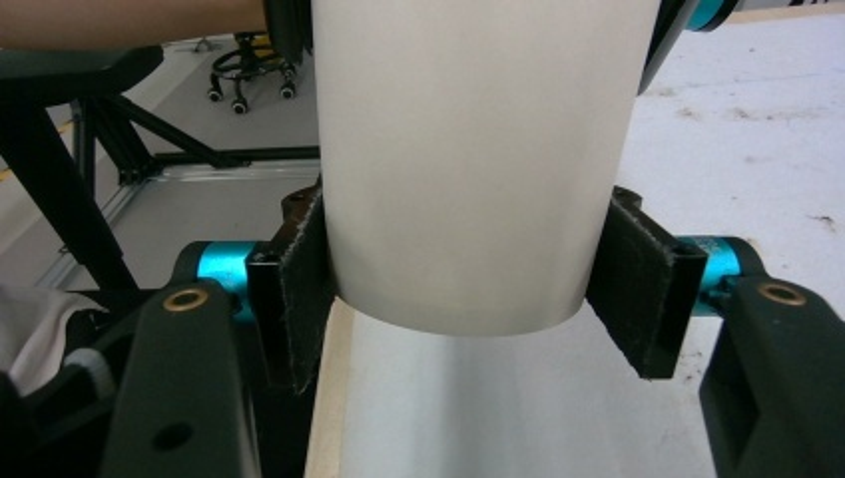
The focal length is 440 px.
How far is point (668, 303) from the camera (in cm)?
7.5
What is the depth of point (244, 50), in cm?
206.6
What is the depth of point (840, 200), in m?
0.248
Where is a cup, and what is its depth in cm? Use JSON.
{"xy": [469, 150], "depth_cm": 7.1}
